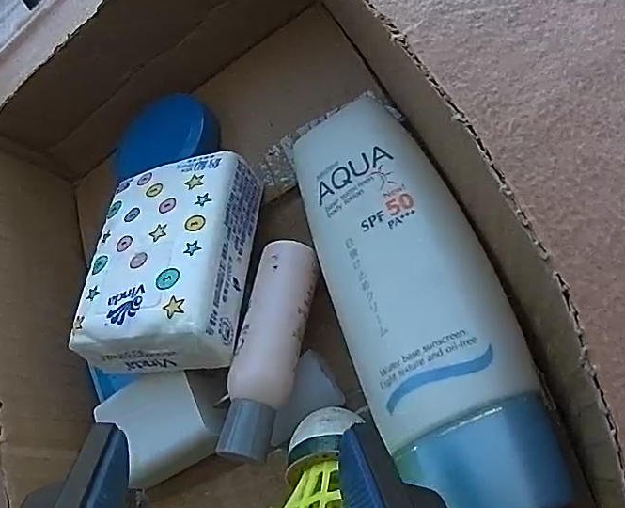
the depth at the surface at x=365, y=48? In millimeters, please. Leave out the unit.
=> 203
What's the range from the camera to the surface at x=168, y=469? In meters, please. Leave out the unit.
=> 0.191
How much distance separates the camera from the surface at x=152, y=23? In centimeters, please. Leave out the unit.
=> 22.9
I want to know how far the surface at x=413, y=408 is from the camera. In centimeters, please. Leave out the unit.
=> 14.2
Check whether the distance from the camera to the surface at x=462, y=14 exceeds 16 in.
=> Nope
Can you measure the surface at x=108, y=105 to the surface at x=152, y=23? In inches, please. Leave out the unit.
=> 1.9
